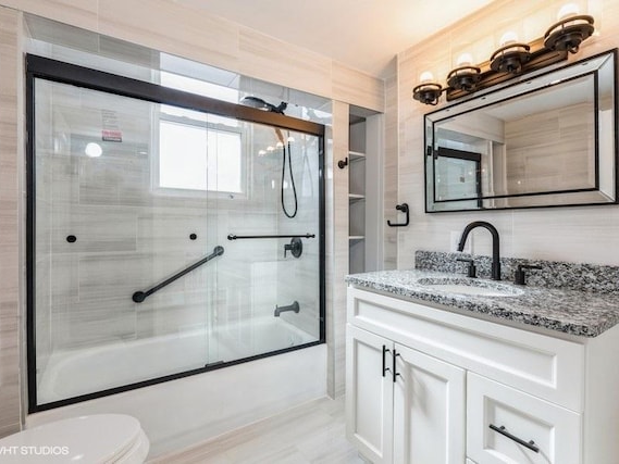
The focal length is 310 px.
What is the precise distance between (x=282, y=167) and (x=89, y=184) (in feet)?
4.51

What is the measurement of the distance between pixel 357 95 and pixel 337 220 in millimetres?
917

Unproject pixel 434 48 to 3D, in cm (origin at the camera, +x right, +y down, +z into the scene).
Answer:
(74, -108, 180)

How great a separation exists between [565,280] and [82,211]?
8.94ft

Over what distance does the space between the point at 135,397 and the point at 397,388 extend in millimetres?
1310

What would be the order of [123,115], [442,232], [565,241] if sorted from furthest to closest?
[123,115] → [442,232] → [565,241]

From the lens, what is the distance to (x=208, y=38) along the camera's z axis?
1719 mm

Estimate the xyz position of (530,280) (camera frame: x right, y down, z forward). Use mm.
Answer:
(991, 219, 1347)

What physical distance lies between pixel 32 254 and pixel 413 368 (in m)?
1.84

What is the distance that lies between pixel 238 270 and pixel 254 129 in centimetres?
114

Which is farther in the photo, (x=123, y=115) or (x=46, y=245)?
(x=123, y=115)

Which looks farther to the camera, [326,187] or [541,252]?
[326,187]

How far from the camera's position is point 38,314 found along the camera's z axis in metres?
1.71

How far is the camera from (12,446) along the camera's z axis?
39.7 inches

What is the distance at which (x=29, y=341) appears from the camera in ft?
4.92

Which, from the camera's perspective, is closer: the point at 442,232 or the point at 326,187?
the point at 442,232

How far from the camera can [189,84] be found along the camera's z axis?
1950 mm

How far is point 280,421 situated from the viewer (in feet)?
6.36

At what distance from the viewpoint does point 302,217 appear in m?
2.55

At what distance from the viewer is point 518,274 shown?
4.46 feet

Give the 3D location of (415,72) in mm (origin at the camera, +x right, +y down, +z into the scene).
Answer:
(668, -1008, 1928)

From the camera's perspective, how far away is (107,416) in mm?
1177

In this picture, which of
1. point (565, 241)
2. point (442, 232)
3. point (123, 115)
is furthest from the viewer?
point (123, 115)
